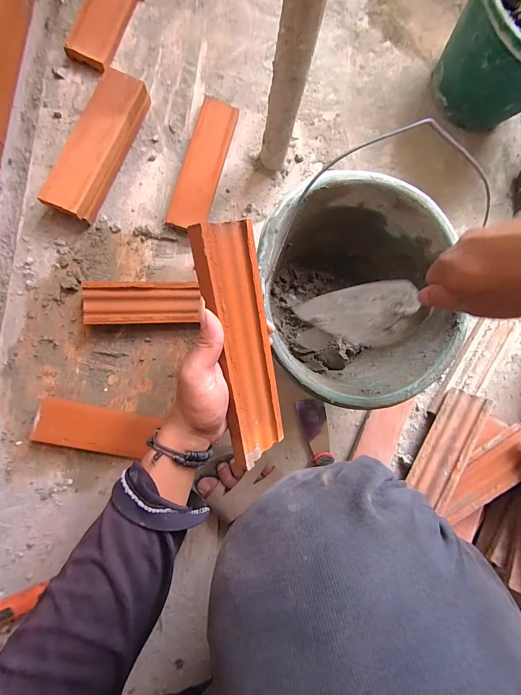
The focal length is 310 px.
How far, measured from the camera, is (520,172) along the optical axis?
59.4 cm

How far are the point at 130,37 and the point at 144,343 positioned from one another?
49.9cm

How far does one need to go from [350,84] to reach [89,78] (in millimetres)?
443

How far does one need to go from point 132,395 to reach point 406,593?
0.439 m

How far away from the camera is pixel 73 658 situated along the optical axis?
20.0cm

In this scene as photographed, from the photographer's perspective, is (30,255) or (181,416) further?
(30,255)

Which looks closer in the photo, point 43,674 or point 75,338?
point 43,674

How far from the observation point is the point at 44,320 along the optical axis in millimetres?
454

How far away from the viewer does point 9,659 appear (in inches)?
7.85

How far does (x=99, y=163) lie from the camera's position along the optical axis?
44.3 cm

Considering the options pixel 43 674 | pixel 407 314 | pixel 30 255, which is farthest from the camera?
pixel 30 255

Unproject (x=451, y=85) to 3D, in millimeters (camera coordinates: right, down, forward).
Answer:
(329, -450, 531)

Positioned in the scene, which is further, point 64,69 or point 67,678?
point 64,69

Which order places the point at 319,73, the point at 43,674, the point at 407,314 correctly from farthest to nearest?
the point at 319,73 → the point at 407,314 → the point at 43,674

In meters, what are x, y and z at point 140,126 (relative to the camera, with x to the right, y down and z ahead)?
(-0.190, -0.350, 0.488)

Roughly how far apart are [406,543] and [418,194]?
381 mm

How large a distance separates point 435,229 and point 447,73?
0.376 m

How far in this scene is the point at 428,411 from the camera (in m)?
0.534

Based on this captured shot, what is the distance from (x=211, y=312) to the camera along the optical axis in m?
0.253

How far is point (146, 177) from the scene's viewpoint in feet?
1.621

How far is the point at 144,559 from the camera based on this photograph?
237 millimetres

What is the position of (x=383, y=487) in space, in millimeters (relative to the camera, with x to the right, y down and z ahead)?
(59, 67, 148)

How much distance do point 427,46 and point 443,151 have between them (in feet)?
0.724
